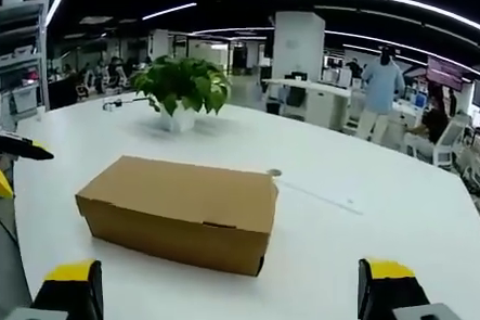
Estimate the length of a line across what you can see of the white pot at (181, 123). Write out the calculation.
Physical size ≈ 13.7 cm
Edge pixels: (160, 118), (195, 116)
Size in the image = √((195 − 160)² + (118 − 116)²) = 35 px
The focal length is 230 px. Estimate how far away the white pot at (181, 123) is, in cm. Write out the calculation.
Depth = focal length × physical size ÷ size in the image = 230 × 13.7 ÷ 35 = 90.0 cm
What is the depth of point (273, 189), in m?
0.348
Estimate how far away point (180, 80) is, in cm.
73.9
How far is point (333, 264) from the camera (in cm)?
31.8
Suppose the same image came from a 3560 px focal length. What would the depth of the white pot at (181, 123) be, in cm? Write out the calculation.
Depth = focal length × physical size ÷ size in the image = 3560 × 13.7 ÷ 35 = 1393.5 cm
